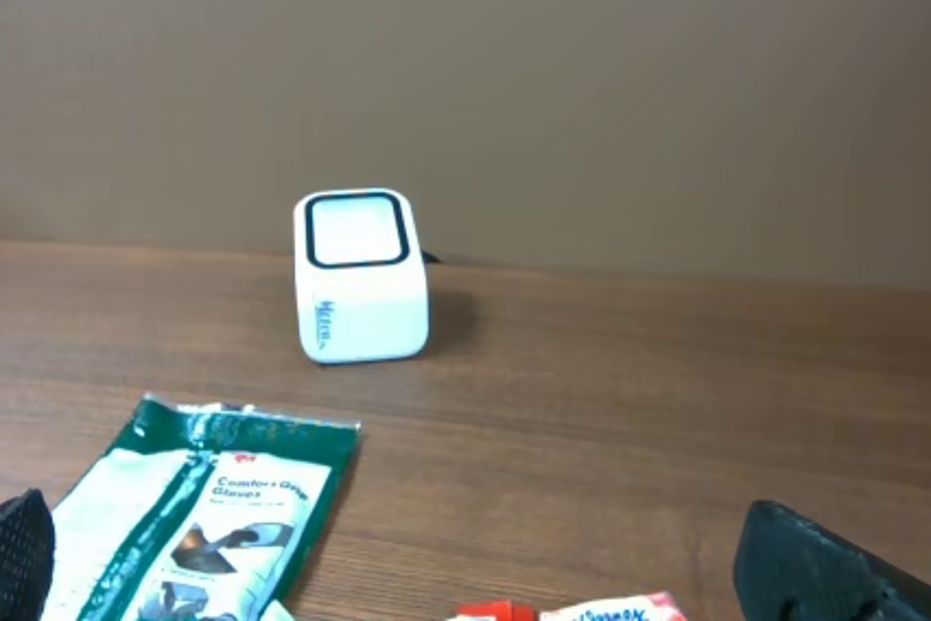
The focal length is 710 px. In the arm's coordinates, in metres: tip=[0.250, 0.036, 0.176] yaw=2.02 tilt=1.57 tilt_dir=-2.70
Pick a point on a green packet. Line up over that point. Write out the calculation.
Green packet: at (191, 517)
Where the gripper would land: below the image
Error right in the image ≈ -0.103 m
Error up in the image ≈ 0.189 m
Image right, in the arm's axes = (cos(yaw), sin(yaw)) = (cos(2.02), sin(2.02)) = (-0.434, 0.901)
Image up, in the arm's axes = (-sin(yaw), cos(yaw)) = (-0.901, -0.434)
Move = error right × image right + error up × image up = -0.103 × (-0.434, 0.901) + 0.189 × (-0.901, -0.434) = (-0.126, -0.175) m
Target = tip + move = (0.250, 0.036) + (-0.126, -0.175) = (0.124, -0.139) m
Length of the move = √((-0.126)² + (-0.175)²) = 0.216 m
Lined up already (within 0.02 m)? 0.216 ≥ 0.02, so no
